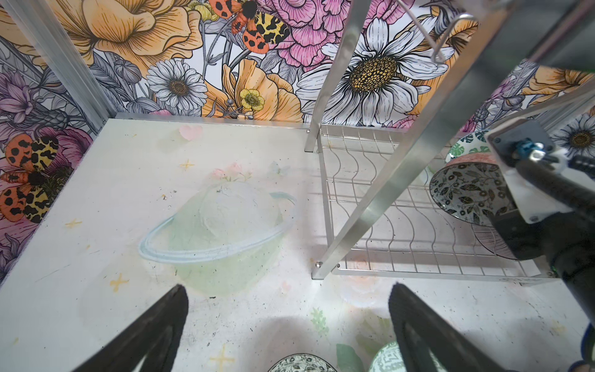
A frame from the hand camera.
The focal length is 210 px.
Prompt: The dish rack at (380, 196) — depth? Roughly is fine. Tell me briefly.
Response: The dish rack at (380, 196) lies at roughly 16cm from the camera.

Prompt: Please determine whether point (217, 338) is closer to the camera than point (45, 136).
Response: yes

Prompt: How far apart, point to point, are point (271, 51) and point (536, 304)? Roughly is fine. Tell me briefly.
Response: distance from point (271, 51) to point (536, 304) is roughly 65cm

